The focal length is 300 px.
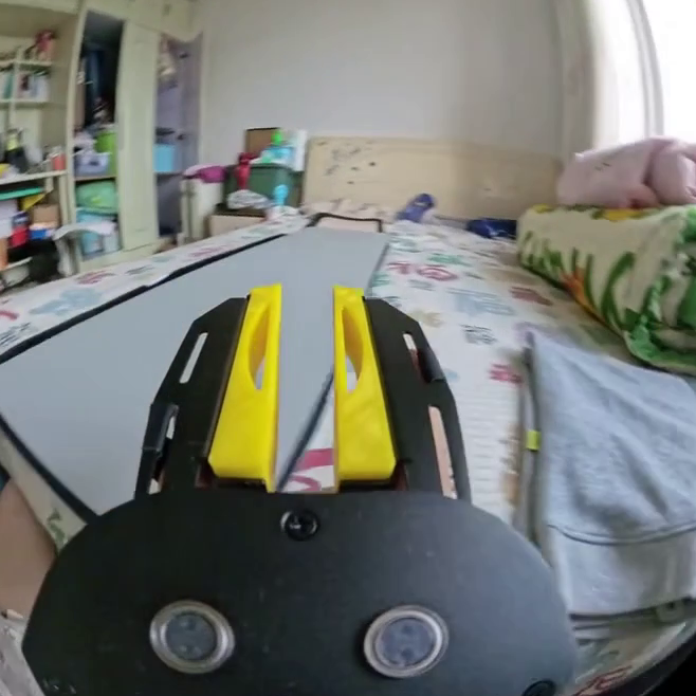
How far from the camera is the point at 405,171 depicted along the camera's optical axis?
2.115 m

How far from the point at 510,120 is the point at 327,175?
1.626m

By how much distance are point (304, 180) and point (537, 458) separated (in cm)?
261.3

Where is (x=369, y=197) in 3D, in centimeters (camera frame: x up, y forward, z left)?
(120.9, 223.3, -20.5)

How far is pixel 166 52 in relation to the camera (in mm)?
1663

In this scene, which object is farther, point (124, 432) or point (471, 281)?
point (471, 281)

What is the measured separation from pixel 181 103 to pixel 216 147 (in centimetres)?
77.2

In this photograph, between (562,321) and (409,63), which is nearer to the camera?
(562,321)

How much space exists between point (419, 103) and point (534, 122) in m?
0.976

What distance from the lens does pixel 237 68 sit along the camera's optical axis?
6.318 ft

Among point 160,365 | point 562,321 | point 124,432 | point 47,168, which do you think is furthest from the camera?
point 47,168

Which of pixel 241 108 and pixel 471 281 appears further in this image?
pixel 241 108

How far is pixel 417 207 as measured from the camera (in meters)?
2.134

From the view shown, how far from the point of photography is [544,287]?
0.901 m

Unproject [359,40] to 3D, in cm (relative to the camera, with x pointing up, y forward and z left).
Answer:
(256.4, 168.1, -21.6)

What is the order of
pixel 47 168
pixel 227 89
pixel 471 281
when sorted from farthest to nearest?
pixel 227 89, pixel 47 168, pixel 471 281

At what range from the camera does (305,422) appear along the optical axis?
0.310m

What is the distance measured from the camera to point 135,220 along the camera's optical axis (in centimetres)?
219.8

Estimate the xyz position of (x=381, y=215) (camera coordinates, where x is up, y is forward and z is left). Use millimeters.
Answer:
(942, 2016, -261)

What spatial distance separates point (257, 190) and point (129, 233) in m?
1.374

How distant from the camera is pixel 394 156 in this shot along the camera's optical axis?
208.8cm

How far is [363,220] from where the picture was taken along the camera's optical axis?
190.3 cm

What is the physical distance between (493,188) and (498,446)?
93.66 inches
